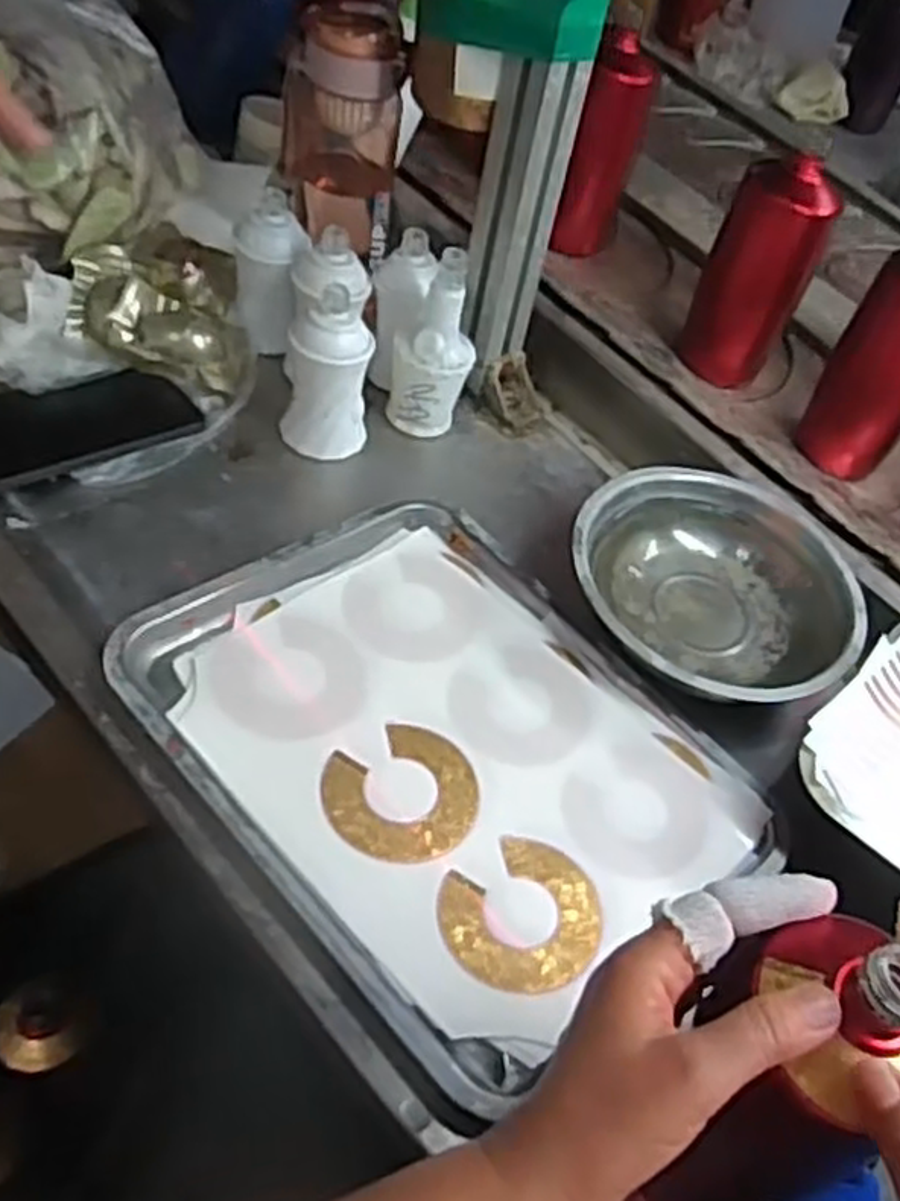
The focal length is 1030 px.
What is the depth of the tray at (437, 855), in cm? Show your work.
Endpoints: (132, 615), (523, 1096)
Real span ≈ 35.7 cm
Apparent span = sqrt((523 - 132)^2 + (1096 - 615)^2) = 620 px
Depth = focal length * real span / apparent span = 1030 * 35.7 / 620 = 59.3 cm
